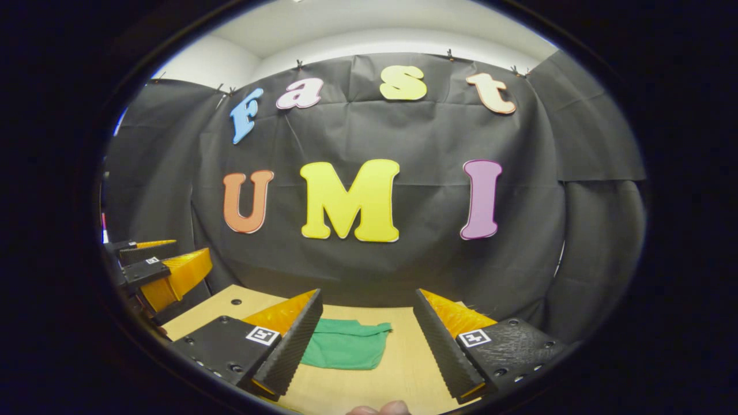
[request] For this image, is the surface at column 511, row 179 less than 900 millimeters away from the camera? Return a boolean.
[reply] True
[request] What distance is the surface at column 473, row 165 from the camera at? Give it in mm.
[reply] Around 541 millimeters
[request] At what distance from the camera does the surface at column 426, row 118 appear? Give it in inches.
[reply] Around 23.5 inches
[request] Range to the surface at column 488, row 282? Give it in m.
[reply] Around 0.576 meters
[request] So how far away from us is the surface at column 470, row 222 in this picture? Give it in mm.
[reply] Around 557 millimeters
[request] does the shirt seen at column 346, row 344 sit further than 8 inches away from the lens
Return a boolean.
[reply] True
